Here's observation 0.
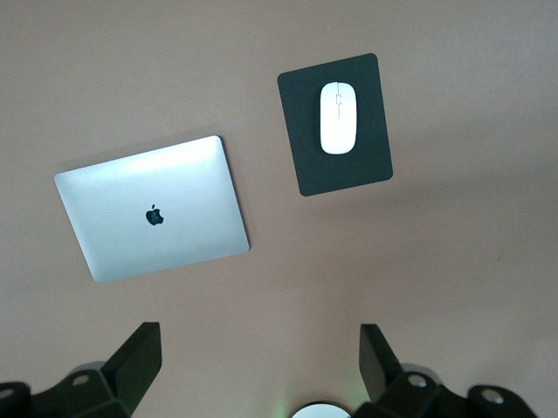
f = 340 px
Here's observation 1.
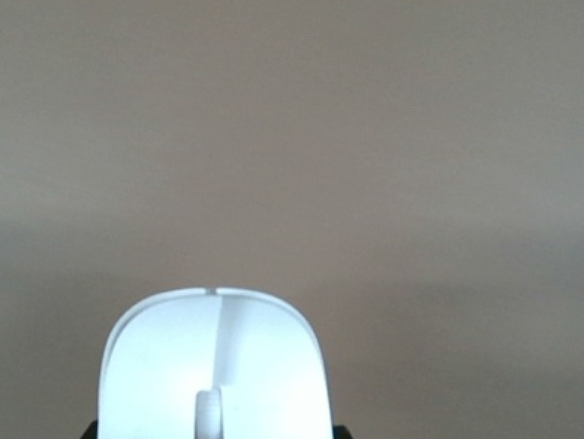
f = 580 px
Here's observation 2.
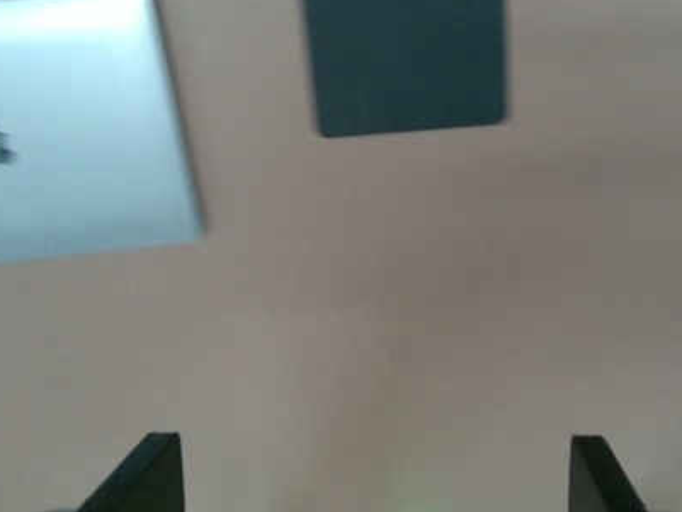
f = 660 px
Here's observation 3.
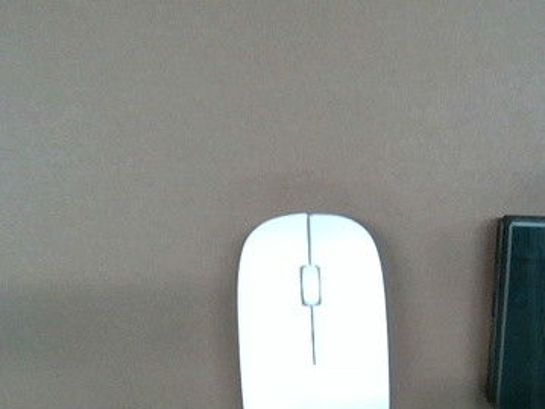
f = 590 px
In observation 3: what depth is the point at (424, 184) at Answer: About 9.2 inches
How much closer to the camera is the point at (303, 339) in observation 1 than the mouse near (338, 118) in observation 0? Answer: 16.0 inches
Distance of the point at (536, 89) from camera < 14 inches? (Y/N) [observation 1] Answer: Y
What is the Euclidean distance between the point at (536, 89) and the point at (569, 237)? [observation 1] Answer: About 2.7 inches
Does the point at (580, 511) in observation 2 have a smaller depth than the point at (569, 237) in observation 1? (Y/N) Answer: Y
